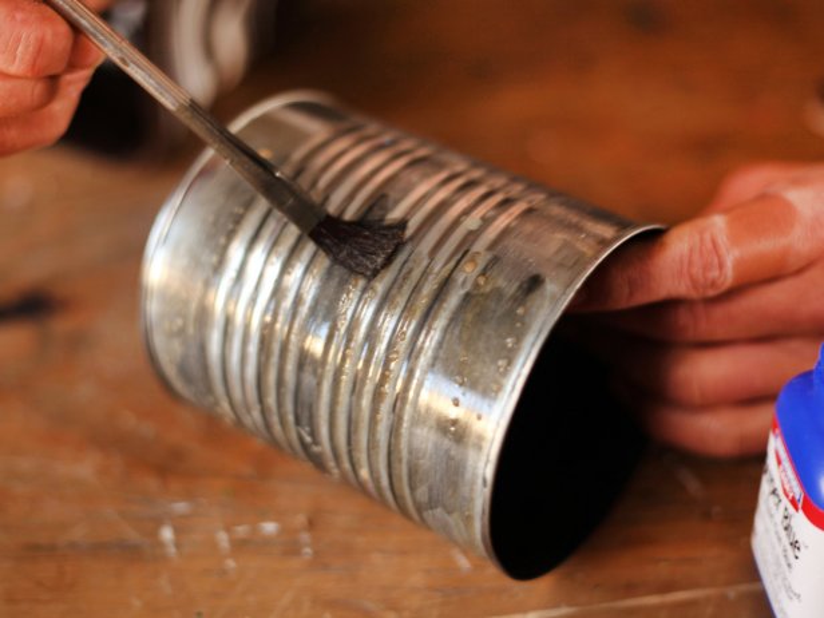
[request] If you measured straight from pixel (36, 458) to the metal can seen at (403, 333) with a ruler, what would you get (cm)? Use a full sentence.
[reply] Taking depth into account, pixel (36, 458) and the metal can seen at (403, 333) are 11.3 cm apart.
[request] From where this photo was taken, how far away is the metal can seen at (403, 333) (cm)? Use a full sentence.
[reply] The estimated depth of the metal can seen at (403, 333) from the camera is 33.0 cm.
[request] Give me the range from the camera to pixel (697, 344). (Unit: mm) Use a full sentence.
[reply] The camera is separated from pixel (697, 344) by 369 mm.
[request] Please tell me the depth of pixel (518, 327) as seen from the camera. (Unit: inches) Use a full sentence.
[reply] Pixel (518, 327) is at a depth of 12.6 in.
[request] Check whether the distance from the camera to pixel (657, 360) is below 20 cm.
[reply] No.
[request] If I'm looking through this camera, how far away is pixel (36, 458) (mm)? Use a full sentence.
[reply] The distance from the camera to pixel (36, 458) is 389 mm.
